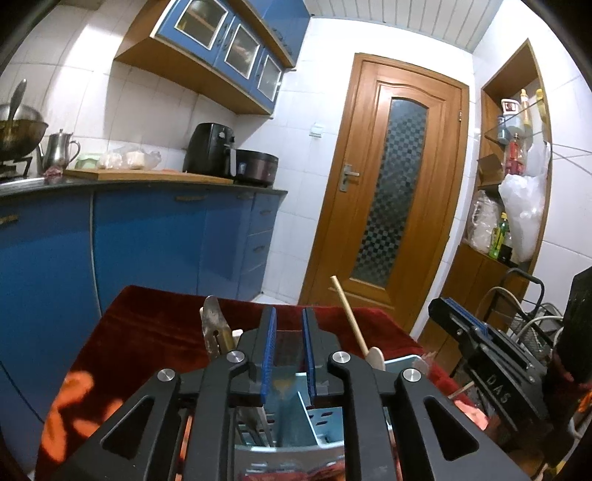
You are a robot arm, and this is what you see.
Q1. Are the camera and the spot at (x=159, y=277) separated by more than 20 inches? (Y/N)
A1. Y

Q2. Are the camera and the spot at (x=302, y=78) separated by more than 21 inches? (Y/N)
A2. Y

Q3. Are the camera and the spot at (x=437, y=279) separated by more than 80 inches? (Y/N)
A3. N

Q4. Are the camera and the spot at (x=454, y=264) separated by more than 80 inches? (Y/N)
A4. N

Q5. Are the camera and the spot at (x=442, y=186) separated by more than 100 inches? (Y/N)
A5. N

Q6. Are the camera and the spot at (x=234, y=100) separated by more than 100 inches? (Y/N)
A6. N

